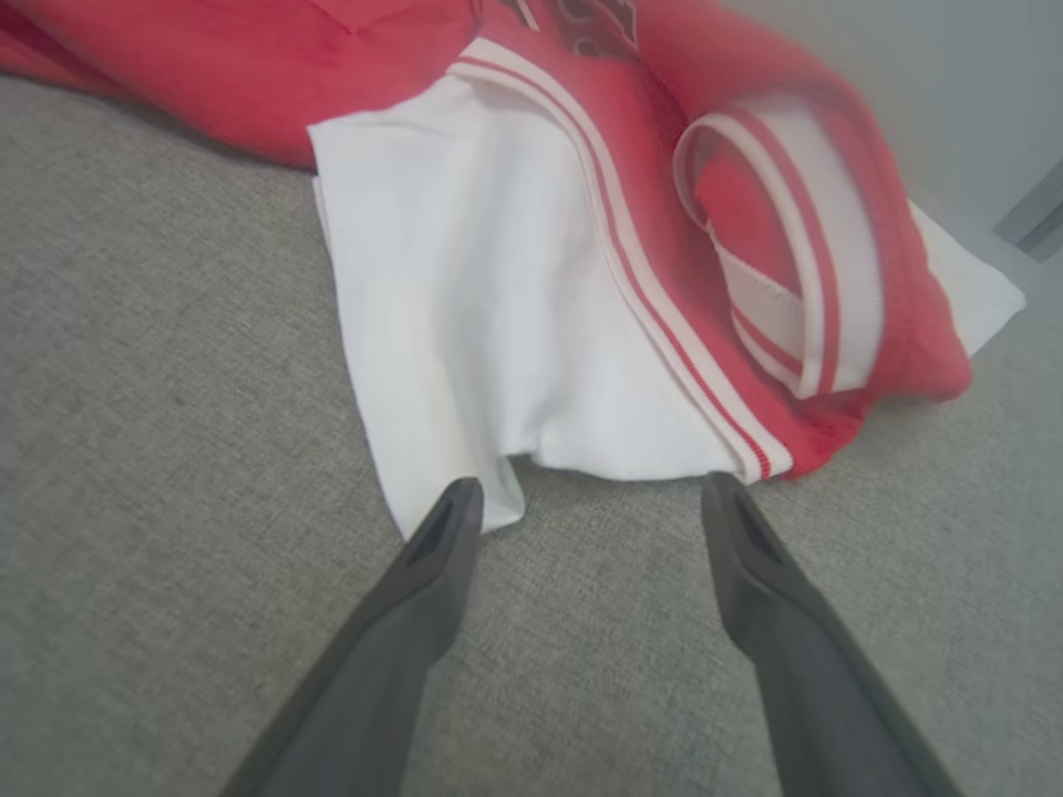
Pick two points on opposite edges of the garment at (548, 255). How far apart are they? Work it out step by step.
True size ≈ 13.3 cm
Edge pixels: (337, 292), (904, 194)
Size in the image = √((904 - 337)² + (292 - 194)²) = 575 px
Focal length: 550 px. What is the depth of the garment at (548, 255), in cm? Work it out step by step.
Depth = focal length × true size / size in the image = 550 × 13.3 / 575 = 12.7 cm
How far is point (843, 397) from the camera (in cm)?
14.1
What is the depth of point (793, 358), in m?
0.134
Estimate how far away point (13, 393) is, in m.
0.108
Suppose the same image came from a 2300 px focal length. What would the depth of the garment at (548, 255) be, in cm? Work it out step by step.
Depth = focal length × true size / size in the image = 2300 × 13.3 / 575 = 53.2 cm
